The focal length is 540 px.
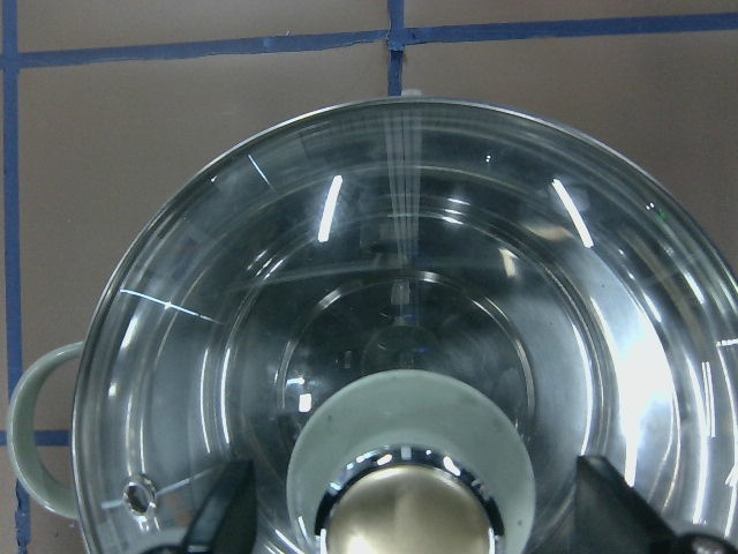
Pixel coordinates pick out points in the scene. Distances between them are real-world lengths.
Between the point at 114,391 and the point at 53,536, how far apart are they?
0.684 ft

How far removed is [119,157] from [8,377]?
156 mm

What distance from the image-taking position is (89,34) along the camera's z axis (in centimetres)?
33.3

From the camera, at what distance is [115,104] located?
33.2 centimetres

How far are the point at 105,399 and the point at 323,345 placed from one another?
112 millimetres

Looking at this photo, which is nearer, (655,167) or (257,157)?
(257,157)

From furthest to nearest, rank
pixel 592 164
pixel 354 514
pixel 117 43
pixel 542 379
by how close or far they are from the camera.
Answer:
pixel 117 43 → pixel 542 379 → pixel 592 164 → pixel 354 514

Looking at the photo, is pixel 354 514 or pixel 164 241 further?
pixel 164 241

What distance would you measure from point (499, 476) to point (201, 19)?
313mm

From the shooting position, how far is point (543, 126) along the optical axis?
186 millimetres

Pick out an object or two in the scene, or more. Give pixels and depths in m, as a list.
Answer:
- knob [404,514]: 0.127 m

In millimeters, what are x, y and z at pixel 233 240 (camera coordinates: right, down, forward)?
(-57, -15, 223)

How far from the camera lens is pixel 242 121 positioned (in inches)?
12.85

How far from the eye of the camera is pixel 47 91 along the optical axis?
1.099ft

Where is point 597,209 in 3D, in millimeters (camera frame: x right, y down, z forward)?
(82, -24, 194)

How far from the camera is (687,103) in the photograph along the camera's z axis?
1.012 feet

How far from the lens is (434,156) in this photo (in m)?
0.208

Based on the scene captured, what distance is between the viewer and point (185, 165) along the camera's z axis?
1.079ft
